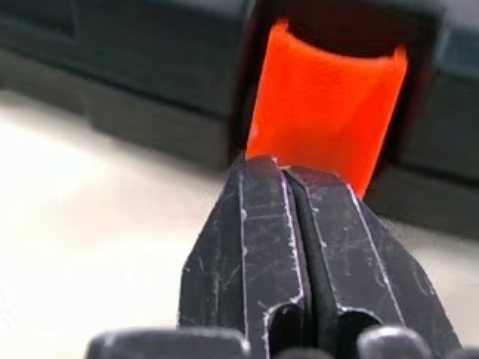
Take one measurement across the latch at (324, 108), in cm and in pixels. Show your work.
Physical size ≈ 2.8 cm
Opposite edges: (257, 93), (389, 123)
Size in the image = √((389 − 257)² + (123 − 93)²) = 135 px
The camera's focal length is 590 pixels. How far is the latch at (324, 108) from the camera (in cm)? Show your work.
Depth = focal length × physical size / size in the image = 590 × 2.8 / 135 = 12.2 cm
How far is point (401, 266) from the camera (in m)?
0.068
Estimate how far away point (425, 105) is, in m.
0.117
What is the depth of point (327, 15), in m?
0.119
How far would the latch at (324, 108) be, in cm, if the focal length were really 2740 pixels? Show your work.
Depth = focal length × physical size / size in the image = 2740 × 2.8 / 135 = 56.8 cm
